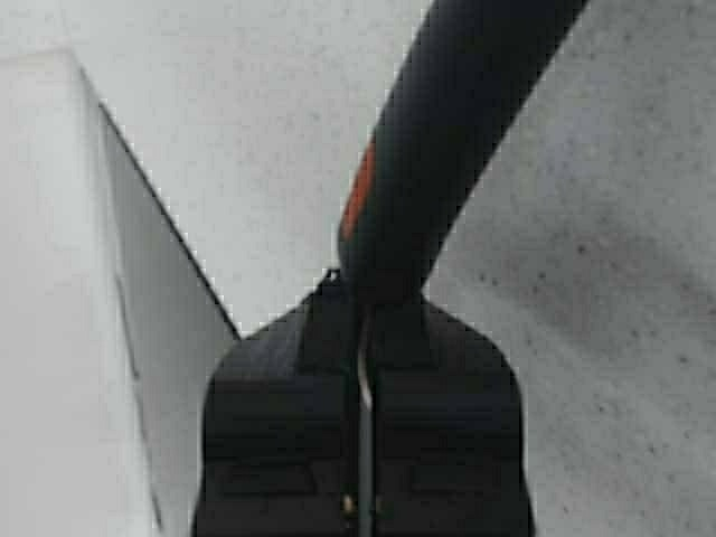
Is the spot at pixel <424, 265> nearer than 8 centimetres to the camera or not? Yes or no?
No.

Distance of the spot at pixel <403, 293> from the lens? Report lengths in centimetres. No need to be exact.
11

